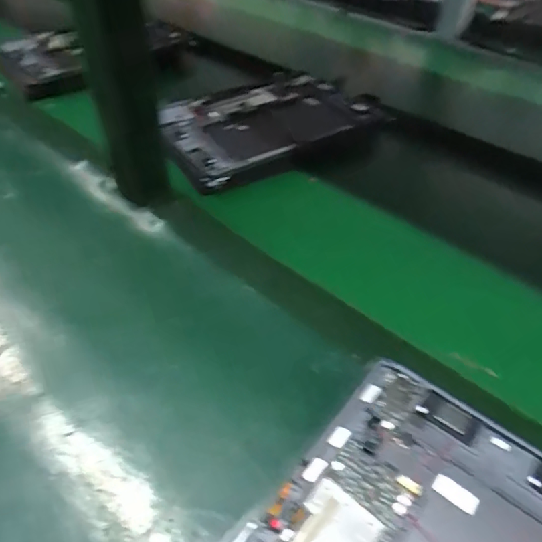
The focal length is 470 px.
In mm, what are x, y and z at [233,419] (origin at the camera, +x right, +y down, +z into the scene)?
(-35, 136, 425)

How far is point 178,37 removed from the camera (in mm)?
745

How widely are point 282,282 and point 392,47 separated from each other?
115.4 centimetres

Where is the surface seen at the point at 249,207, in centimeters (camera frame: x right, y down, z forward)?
(-2.4, -7.2, 52.7)

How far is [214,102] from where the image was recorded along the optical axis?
0.59m

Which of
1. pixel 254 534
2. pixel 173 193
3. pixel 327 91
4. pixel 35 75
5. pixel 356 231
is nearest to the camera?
pixel 254 534

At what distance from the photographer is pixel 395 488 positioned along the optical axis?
260 mm

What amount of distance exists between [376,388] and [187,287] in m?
0.20

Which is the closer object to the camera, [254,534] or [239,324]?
[254,534]

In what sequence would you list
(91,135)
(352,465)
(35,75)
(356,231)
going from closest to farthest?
(352,465), (356,231), (35,75), (91,135)

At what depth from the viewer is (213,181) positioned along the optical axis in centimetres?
49.0

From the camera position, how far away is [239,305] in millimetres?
403

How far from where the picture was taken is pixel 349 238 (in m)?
0.54

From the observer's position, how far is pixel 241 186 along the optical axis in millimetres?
513

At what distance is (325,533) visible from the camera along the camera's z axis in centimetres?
24.2

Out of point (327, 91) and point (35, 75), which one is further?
point (35, 75)

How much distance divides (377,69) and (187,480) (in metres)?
1.10

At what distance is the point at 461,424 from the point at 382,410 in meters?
0.05

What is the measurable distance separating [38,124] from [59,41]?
0.514 feet

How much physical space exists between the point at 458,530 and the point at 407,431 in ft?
0.18

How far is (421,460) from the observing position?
0.27m

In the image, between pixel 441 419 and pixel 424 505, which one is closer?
pixel 424 505

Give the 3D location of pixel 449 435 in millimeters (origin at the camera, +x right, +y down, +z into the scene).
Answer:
(108, 99, 281)
